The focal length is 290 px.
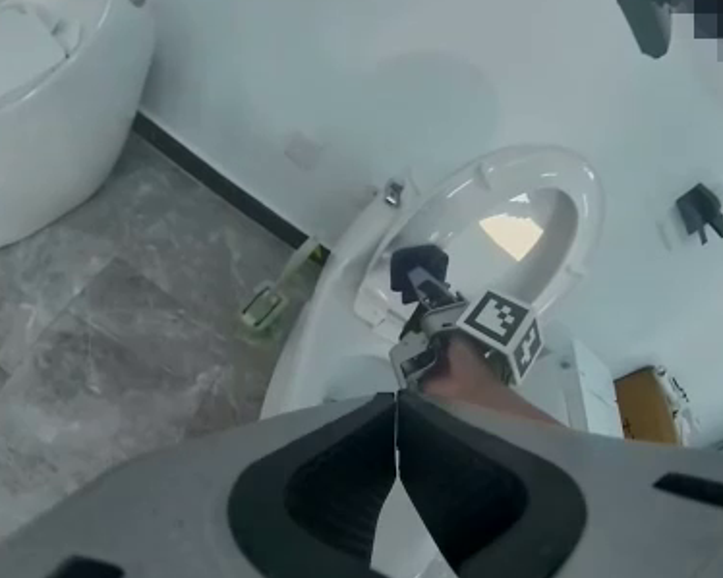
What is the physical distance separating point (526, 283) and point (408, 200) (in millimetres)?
279

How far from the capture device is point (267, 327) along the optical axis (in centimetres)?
83.5

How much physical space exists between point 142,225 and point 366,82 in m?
0.74

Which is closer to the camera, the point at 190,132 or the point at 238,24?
the point at 238,24

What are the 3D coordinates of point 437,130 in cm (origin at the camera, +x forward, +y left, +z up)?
(63.2, -18.4, 38.7)

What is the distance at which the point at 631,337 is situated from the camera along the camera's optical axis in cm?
94.6

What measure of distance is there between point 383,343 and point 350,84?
1.973 feet

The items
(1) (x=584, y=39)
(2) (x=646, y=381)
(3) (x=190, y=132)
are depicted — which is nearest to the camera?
(1) (x=584, y=39)

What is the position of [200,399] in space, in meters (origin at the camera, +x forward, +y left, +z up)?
(0.656, 0.387, -0.271)

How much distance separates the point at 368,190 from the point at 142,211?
2.260ft

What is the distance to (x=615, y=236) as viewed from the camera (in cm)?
69.0

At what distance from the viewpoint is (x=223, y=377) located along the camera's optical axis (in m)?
0.71

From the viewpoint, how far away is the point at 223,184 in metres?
0.91

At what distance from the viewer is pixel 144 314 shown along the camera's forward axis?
664 millimetres

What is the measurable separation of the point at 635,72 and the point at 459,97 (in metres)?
0.44

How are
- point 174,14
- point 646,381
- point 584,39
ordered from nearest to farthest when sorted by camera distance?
point 584,39
point 174,14
point 646,381

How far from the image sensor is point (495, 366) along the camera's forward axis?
0.980ft

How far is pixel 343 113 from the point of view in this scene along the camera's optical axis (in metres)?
0.66

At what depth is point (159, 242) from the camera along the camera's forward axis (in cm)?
76.1

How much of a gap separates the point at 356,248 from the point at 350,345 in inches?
6.90

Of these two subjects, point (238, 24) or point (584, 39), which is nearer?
point (584, 39)

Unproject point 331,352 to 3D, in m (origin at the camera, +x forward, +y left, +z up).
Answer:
(0.449, 0.046, -0.098)

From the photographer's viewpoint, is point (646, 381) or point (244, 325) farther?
point (646, 381)
